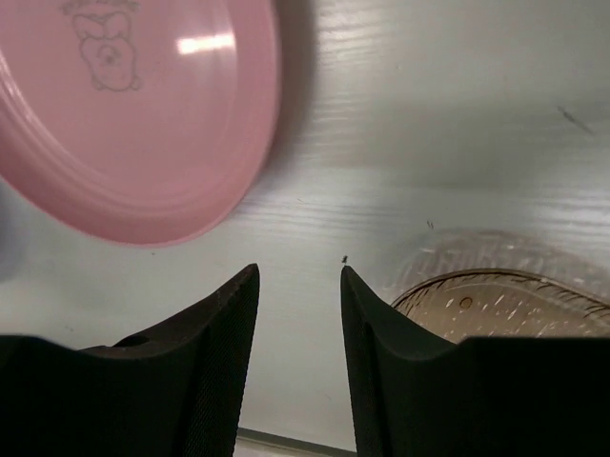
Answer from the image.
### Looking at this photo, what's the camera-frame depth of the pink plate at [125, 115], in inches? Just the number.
7.9

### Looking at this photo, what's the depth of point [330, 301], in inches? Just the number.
8.7

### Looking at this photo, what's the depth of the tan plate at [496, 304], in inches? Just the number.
7.4

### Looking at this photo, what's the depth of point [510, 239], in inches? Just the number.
6.9

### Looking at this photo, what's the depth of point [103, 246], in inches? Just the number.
10.0

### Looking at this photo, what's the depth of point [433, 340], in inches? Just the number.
3.0

